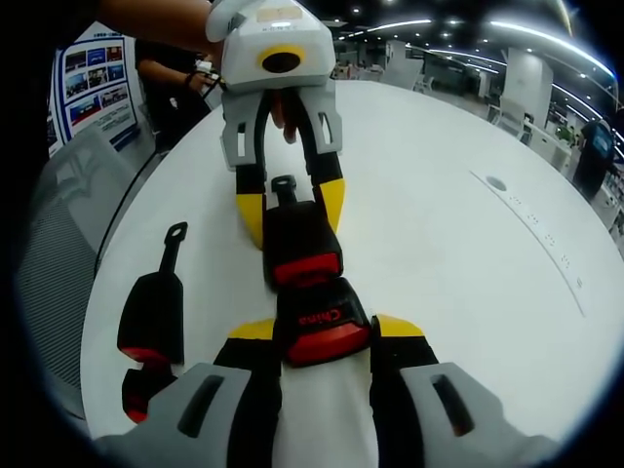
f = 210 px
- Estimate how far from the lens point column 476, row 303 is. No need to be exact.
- 5 inches
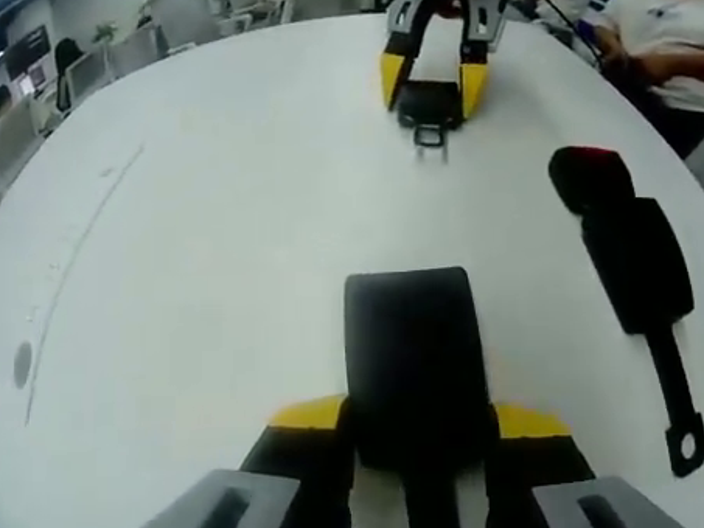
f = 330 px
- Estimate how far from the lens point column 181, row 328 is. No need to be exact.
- 7 inches
